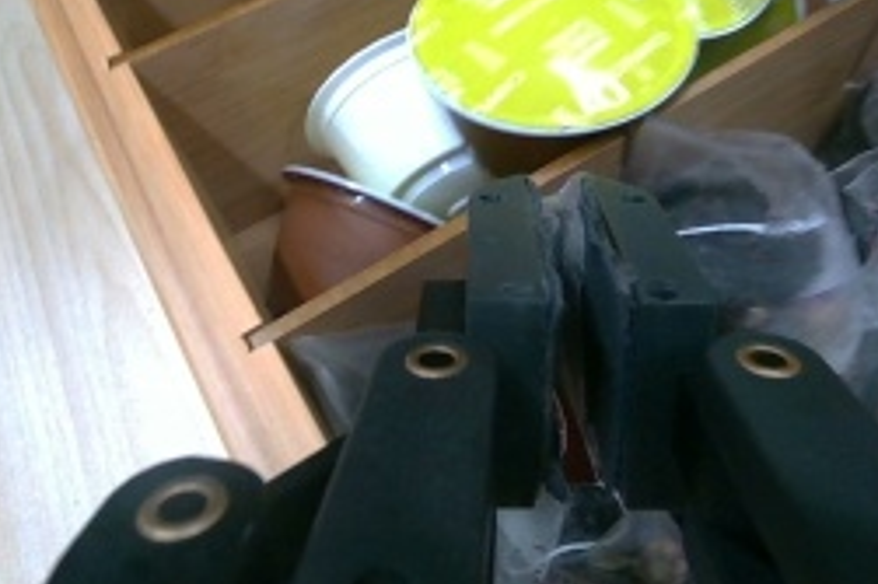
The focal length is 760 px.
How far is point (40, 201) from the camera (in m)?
0.223
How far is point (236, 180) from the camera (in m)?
0.184
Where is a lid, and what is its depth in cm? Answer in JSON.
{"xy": [547, 29], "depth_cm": 13.7}
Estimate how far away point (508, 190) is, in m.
0.104
